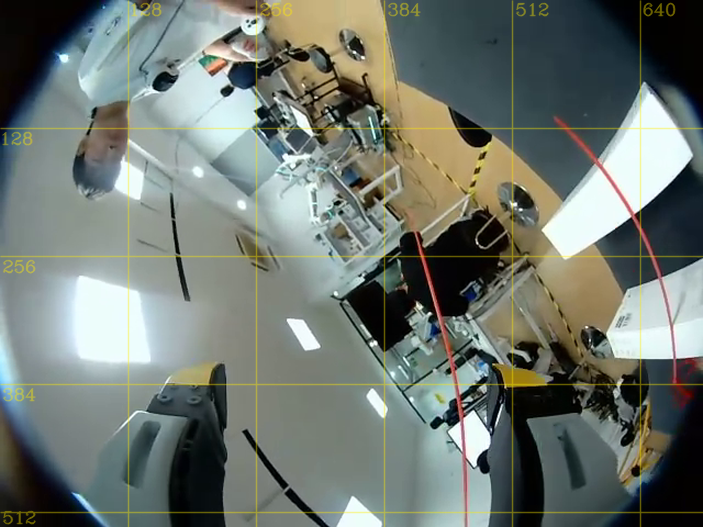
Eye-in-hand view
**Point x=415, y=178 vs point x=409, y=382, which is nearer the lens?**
point x=415, y=178

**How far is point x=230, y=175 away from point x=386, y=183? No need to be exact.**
4.1 m

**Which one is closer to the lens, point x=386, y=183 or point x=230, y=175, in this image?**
point x=386, y=183

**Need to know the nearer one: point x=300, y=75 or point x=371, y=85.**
point x=371, y=85

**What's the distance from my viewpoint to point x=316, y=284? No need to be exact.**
5.2 m

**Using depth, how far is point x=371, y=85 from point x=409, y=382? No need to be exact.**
6.2 m

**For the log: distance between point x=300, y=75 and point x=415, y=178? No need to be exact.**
2.7 m

